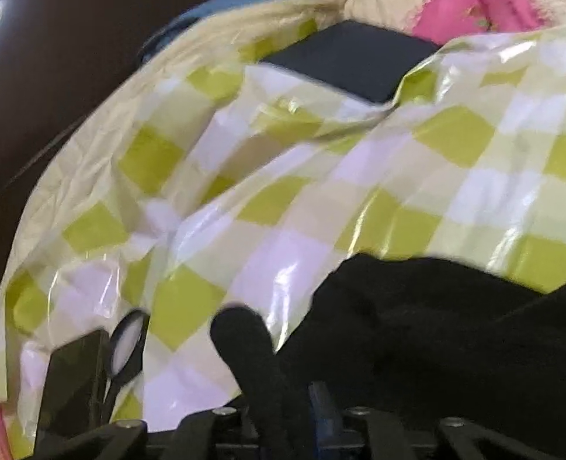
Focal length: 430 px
[request] distance from camera to the dark flat box at 349,62?
A: 76 cm B: 50 cm C: 33 cm
[reply] B
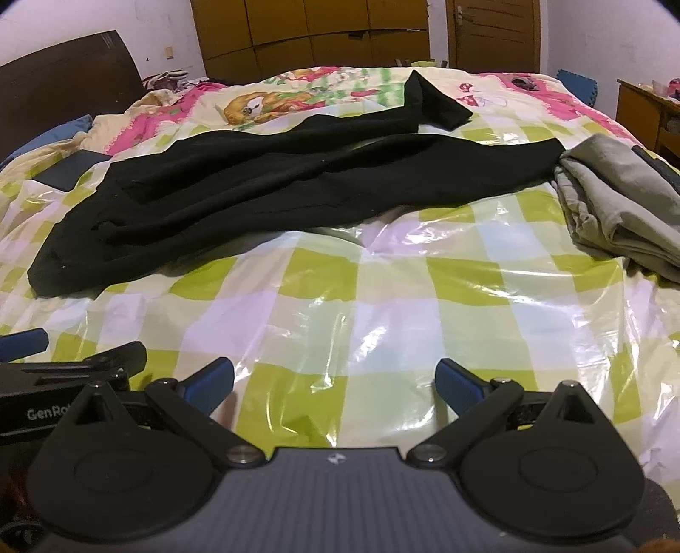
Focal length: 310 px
[request] distance from camera to the spot at 277,169?
A: 37 cm B: 106 cm C: 179 cm D: 63 cm
[reply] A
